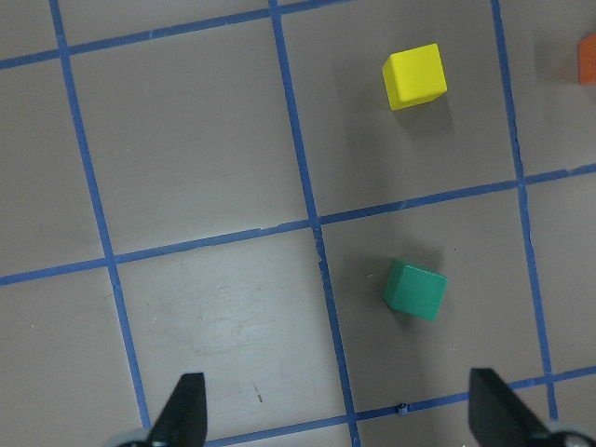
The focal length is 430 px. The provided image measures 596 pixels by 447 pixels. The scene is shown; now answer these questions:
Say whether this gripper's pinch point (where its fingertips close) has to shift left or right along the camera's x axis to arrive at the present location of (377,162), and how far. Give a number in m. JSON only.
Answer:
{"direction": "right", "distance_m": 0.075}

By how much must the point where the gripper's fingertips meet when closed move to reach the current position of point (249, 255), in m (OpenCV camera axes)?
(-0.072, -0.022, 0.337)

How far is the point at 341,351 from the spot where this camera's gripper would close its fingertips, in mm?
360

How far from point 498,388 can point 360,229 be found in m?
0.372

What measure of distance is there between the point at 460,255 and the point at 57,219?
0.464 metres

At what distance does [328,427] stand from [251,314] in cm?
16.5

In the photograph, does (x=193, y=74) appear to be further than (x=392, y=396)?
No

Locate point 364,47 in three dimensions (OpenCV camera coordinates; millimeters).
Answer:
(71, -198, 482)

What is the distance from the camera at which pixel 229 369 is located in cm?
50.7

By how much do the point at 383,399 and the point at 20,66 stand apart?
1.844 feet

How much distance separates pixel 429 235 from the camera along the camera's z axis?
0.498 metres

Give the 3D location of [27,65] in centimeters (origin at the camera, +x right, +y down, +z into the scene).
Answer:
(-30.4, -17.8, 47.8)

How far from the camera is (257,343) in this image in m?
0.505

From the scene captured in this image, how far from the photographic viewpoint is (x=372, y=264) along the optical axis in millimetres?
500

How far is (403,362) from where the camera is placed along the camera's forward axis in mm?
509

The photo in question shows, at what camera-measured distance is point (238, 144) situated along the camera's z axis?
488mm

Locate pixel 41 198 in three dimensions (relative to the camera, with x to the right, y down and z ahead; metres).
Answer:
(-0.294, -0.030, 0.489)

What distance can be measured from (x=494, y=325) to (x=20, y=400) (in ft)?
1.855

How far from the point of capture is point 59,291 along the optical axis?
49.7cm

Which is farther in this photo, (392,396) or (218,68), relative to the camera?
(392,396)

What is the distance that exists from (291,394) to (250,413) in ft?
0.179

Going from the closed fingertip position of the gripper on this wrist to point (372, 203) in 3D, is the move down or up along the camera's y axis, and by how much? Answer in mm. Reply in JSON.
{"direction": "up", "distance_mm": 82}

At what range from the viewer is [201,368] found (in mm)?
506

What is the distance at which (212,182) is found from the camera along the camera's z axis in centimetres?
49.1
